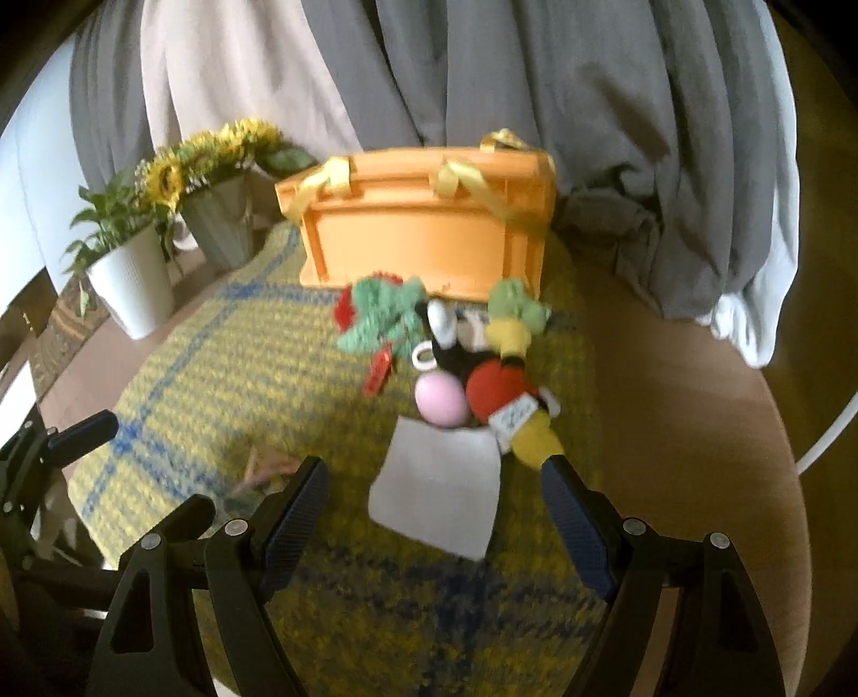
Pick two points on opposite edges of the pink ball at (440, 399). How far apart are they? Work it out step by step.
Real size ≈ 4.0 cm
Opposite edges: (432, 371), (449, 428)
Size in the image = sqrt((449 - 432)^2 + (428 - 371)^2) = 59 px
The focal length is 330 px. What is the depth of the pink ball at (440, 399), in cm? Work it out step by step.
Distance = focal length * real size / size in the image = 330 * 4.0 / 59 = 22.4 cm
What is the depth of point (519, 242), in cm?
28.9
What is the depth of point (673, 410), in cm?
23.6
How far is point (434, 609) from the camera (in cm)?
14.6
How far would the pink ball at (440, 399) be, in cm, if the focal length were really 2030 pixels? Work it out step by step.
Distance = focal length * real size / size in the image = 2030 * 4.0 / 59 = 137.6 cm
